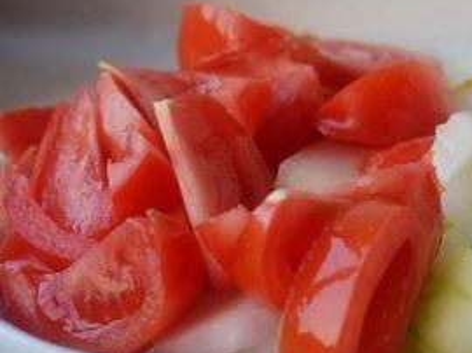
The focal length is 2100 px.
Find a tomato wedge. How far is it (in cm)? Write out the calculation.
Position in the image: (212, 165)
Edges: (191, 95), (228, 285)
Size in the image = √((228 − 191)² + (285 − 95)²) = 194 px
Physical size ≈ 4.5 cm
Distance = focal length × physical size / size in the image = 2100 × 4.5 / 194 = 48.7 cm
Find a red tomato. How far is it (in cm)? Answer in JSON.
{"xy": [354, 299], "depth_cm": 43.5}
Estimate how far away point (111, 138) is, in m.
0.500
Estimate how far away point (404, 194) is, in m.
0.469
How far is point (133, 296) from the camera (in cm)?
46.2
